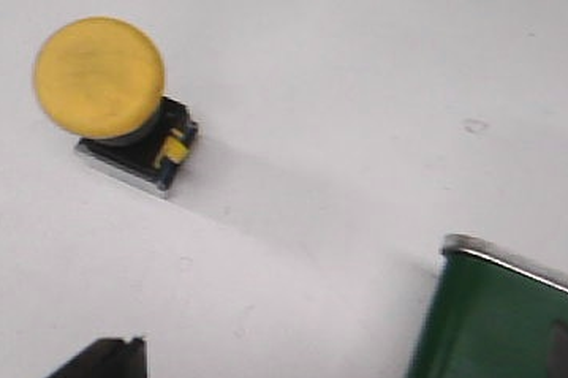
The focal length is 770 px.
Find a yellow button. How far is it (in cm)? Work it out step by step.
Pixel: (100, 73)
Opposite edges: (35, 78), (163, 78)
Apparent span = 163 - 35 = 128 px
Actual span ~ 3.7 cm
Distance from the camera = focal length * actual span / apparent span = 770 * 3.7 / 128 = 22.3 cm
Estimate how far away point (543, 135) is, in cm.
31.1
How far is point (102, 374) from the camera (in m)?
0.10
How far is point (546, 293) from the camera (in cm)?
22.3
